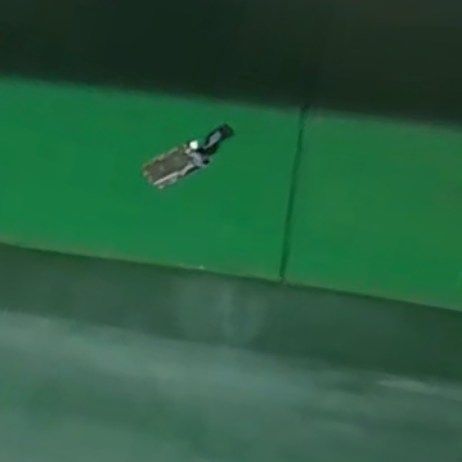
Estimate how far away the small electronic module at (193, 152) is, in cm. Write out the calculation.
Edges: (144, 177), (233, 132)
Real size ~ 5.9 cm
Size in pixels = sqrt((233 - 144)**2 + (177 - 132)**2) = 100 px
Focal length ~ 770 px
Depth = focal length * real size / size in pixels = 770 * 5.9 / 100 = 45.4 cm
